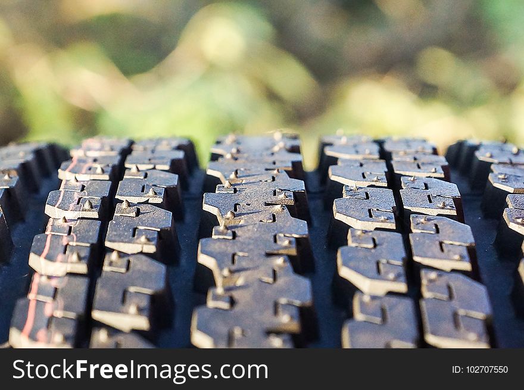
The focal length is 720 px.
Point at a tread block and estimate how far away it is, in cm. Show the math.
Position in the image: (255, 309)
Opposite edges: (191, 334), (310, 288)
Span in the image = √((310 − 191)² + (334 − 288)²) = 128 px
Real span ≈ 4.3 cm
Depth = focal length × real span ÷ span in the image = 720 × 4.3 ÷ 128 = 24.2 cm
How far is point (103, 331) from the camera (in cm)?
23.8
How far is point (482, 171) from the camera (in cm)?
34.3
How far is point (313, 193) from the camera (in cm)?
34.3
